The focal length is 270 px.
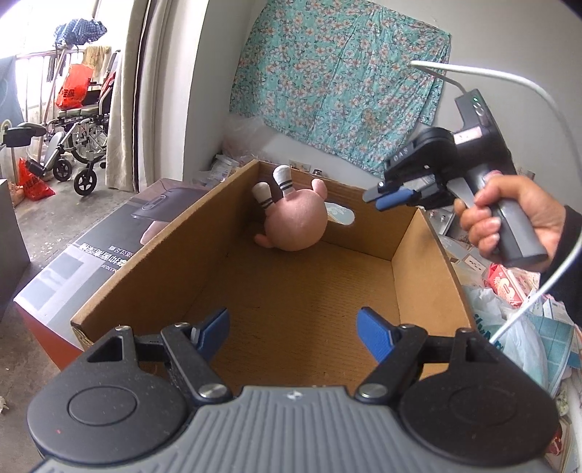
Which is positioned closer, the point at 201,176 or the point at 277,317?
the point at 277,317

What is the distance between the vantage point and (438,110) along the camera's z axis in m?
1.47

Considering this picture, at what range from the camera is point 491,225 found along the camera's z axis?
0.19 metres

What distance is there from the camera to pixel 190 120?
4.417ft

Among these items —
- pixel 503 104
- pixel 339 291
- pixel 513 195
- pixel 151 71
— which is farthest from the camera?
pixel 503 104

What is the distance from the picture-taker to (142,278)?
7.57 inches

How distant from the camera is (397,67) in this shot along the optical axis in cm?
141.4

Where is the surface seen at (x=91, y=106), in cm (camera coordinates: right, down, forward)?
(-136.7, -92.1, 125.0)

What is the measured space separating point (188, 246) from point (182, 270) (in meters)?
0.03

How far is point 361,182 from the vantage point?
74.81 inches

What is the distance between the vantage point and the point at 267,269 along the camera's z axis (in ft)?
1.27

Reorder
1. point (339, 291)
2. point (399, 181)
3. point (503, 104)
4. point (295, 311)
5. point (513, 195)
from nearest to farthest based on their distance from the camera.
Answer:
point (513, 195)
point (399, 181)
point (295, 311)
point (339, 291)
point (503, 104)

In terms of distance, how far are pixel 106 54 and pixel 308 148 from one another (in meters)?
2.02

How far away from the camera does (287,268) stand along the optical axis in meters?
0.40

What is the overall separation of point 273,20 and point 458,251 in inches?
72.01

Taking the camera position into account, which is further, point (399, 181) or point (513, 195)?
point (399, 181)

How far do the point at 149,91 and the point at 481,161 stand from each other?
1.57 meters

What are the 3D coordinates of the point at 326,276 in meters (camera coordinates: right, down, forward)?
(0.048, 0.050, 0.404)

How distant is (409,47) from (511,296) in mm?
1700

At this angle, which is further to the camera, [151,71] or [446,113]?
[446,113]

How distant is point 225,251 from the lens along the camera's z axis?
38.0 cm

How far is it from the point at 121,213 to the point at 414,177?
0.57 m

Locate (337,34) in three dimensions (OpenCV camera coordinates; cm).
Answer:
(28.2, -138.6, 137.9)
